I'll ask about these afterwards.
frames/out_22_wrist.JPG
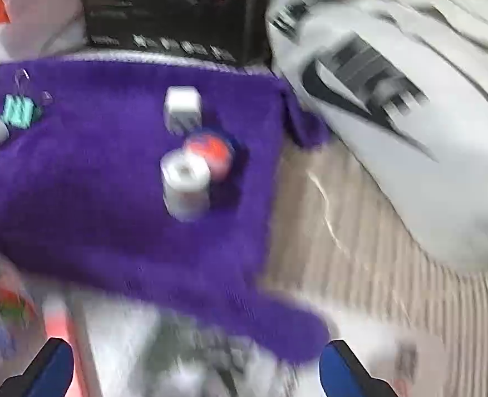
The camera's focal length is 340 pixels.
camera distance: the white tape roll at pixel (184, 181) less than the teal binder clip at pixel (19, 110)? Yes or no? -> yes
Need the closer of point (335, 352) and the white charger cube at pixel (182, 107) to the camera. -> point (335, 352)
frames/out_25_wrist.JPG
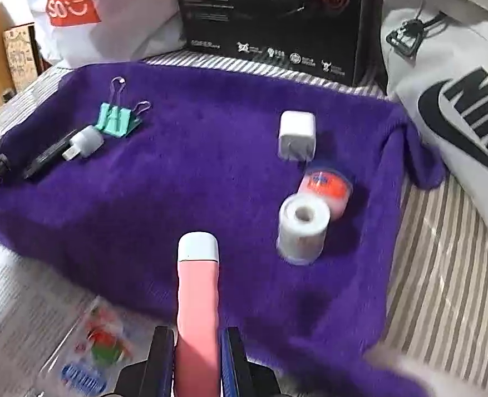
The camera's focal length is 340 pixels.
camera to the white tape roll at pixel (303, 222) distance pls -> 19.8 cm
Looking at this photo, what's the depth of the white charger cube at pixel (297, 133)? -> 24.5 cm
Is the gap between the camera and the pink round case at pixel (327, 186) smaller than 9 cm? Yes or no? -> no
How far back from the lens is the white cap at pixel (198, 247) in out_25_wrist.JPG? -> 12.9 cm
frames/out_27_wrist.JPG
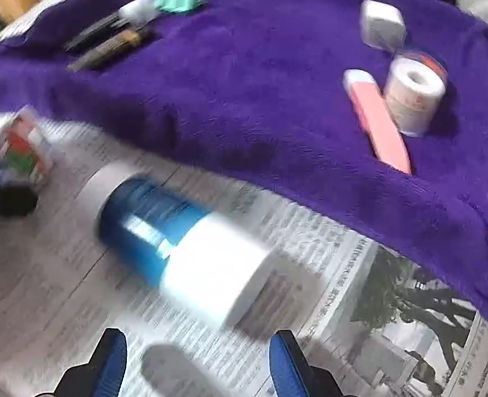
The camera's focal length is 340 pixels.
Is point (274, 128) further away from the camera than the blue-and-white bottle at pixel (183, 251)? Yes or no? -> yes
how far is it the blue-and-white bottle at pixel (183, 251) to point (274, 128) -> 5.8 cm
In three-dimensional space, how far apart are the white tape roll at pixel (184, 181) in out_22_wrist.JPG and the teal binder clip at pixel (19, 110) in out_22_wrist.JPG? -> 20.5 cm
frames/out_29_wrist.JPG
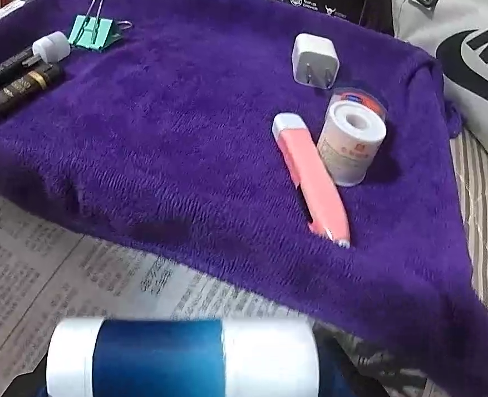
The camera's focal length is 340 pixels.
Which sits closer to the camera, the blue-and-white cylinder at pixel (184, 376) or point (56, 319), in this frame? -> the blue-and-white cylinder at pixel (184, 376)
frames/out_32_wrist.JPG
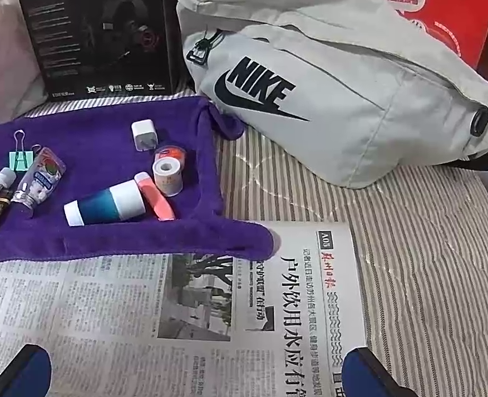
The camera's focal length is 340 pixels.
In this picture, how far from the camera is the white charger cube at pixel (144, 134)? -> 38.9 cm
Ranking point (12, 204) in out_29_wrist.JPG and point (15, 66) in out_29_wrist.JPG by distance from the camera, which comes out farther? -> point (15, 66) in out_29_wrist.JPG
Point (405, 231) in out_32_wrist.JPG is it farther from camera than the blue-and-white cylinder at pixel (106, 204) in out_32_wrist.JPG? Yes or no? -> yes
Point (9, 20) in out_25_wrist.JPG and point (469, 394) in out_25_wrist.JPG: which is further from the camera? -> point (9, 20) in out_25_wrist.JPG
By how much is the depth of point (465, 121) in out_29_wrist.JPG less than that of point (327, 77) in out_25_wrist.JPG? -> 12.1 cm
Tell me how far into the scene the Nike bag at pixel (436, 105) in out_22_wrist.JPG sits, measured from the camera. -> 19.0 cm
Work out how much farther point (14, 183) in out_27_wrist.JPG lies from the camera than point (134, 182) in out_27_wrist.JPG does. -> 2.4 cm
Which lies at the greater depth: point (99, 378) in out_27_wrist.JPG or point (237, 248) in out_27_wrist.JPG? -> point (237, 248) in out_27_wrist.JPG
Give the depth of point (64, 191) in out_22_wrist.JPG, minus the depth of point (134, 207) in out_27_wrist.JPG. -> 11.1 cm
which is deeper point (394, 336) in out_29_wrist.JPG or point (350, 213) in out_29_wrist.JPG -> point (350, 213) in out_29_wrist.JPG
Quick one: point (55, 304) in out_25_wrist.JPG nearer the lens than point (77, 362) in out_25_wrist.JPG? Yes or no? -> no
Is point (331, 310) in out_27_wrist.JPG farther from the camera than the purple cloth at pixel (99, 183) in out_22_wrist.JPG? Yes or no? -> no
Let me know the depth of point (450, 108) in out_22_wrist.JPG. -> 18.2 cm
